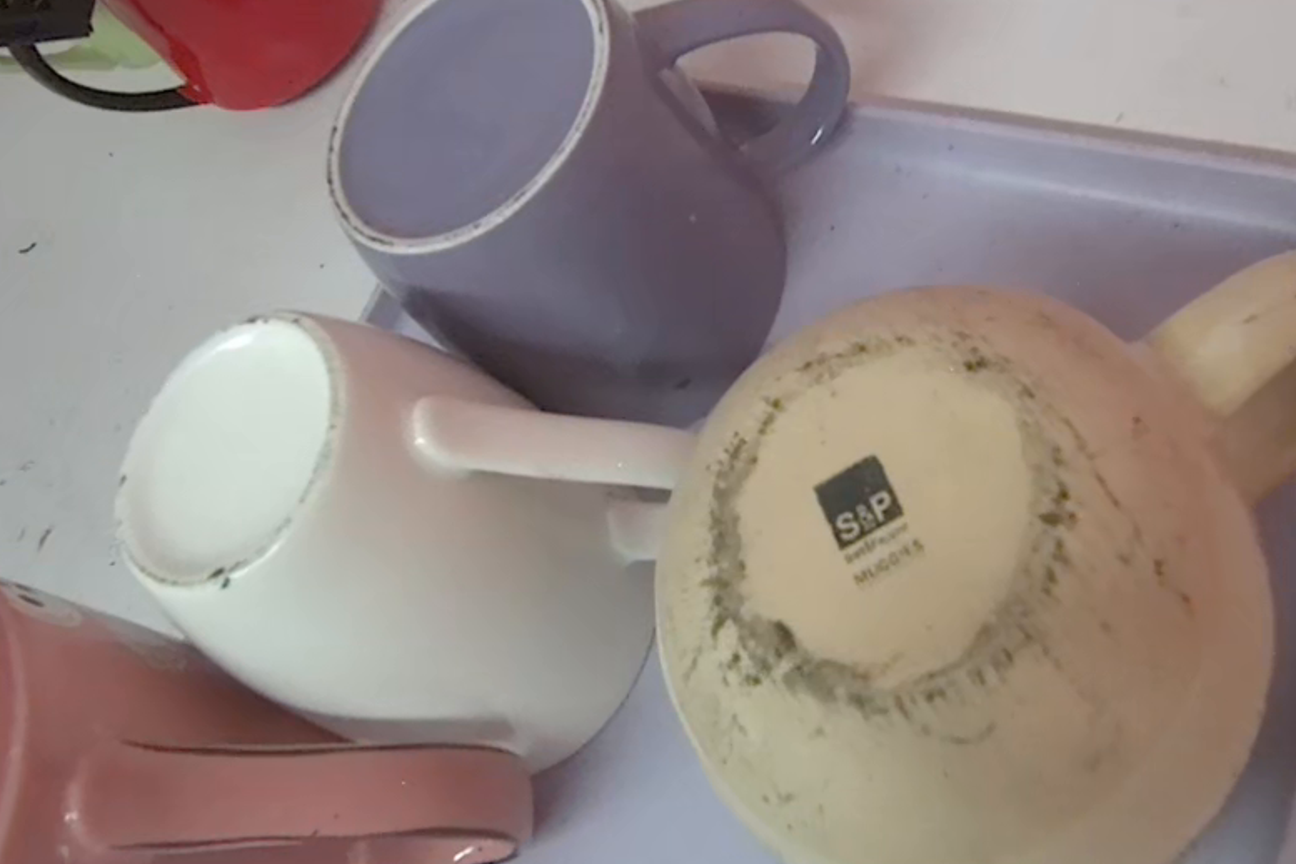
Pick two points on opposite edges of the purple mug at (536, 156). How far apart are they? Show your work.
True size ≈ 10.8 cm
Edge pixels: (348, 93), (783, 240)
Apparent size = √((783 - 348)² + (240 - 93)²) = 459 px
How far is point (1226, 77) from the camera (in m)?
0.271
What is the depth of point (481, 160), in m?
0.236
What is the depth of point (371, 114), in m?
0.256
